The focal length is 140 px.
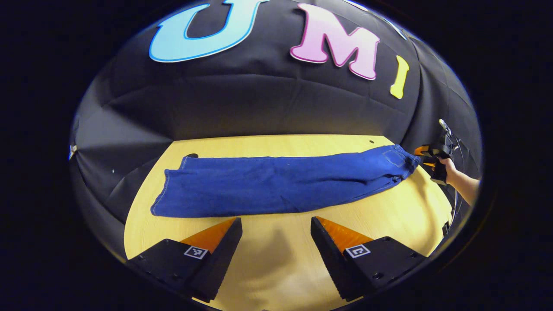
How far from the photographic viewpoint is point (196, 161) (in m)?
0.358

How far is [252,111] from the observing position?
42.5 centimetres

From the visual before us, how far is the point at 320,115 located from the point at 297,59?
25.5cm

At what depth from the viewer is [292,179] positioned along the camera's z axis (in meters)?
0.321

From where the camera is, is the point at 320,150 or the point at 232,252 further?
the point at 320,150

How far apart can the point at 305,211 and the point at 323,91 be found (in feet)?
1.327

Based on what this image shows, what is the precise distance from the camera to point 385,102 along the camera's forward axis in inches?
17.27

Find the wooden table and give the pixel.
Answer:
[389, 215]

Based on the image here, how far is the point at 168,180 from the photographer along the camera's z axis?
28.3cm

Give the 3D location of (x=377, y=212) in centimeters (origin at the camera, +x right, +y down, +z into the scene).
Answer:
(25.1, 15.2, 24.8)

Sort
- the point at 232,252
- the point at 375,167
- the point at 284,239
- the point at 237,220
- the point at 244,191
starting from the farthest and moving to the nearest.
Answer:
the point at 375,167, the point at 244,191, the point at 284,239, the point at 237,220, the point at 232,252

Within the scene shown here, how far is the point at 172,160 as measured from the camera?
0.364 metres

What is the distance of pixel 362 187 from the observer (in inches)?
12.26

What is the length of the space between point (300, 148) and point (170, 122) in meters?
0.490

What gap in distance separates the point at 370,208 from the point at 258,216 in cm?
26.5

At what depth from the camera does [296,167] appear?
36.1 cm

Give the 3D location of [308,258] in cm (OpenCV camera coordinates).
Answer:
(5.5, 19.3, 17.0)

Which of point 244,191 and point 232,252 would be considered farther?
point 244,191
